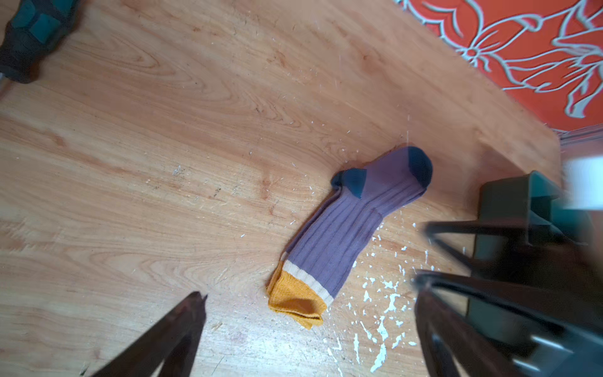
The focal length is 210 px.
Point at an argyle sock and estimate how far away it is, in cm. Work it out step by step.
Location: (373, 190)
Edges: (279, 312), (408, 147)
Span in pixels = sqrt((408 - 279)^2 + (312 - 147)^2) = 209 px
Real span ≈ 32.0 cm
Distance = focal length * real span / span in pixels = 210 * 32.0 / 209 = 32.2 cm
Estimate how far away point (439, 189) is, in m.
0.408
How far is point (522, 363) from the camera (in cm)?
12.5
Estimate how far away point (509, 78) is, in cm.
54.1
